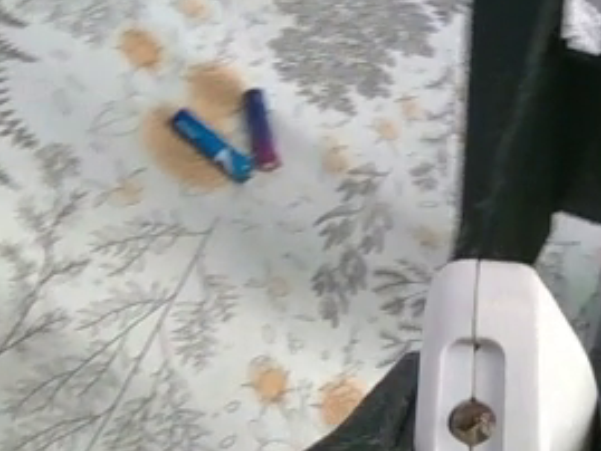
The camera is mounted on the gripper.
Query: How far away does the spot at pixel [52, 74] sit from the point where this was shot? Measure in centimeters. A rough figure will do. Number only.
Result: 45
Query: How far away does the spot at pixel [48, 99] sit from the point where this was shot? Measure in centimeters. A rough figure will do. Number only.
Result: 44
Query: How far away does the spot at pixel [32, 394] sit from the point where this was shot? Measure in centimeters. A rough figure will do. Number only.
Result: 37
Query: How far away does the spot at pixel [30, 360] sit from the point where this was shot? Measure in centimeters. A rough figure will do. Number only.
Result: 38
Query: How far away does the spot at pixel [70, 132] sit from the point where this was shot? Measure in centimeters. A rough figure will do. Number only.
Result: 44
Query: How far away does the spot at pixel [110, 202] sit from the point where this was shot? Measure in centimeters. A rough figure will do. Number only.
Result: 43
